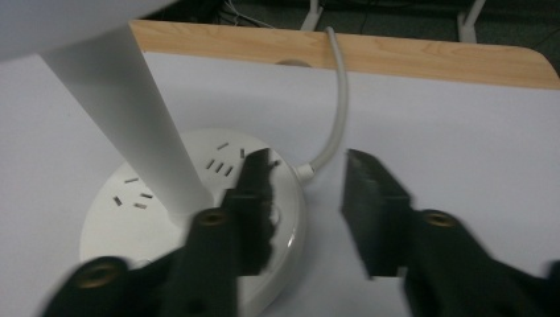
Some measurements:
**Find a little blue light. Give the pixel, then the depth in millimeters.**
No little blue light in view, so I can't say.

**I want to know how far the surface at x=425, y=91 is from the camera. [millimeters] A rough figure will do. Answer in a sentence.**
It's about 240 millimetres away.

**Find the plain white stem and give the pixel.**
x=132, y=119

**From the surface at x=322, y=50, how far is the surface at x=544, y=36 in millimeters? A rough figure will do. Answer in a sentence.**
My estimate is 1578 millimetres.

